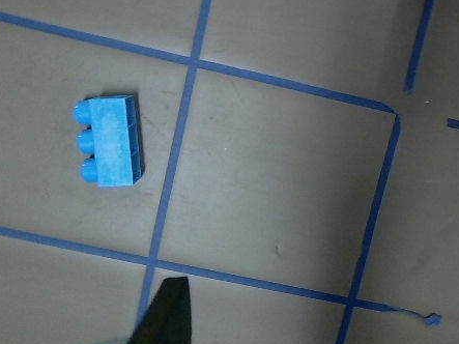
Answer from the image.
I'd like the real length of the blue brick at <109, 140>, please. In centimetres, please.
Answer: It's 9.4 centimetres long.
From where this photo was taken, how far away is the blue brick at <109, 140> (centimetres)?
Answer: The camera is 50.5 centimetres from the blue brick at <109, 140>.
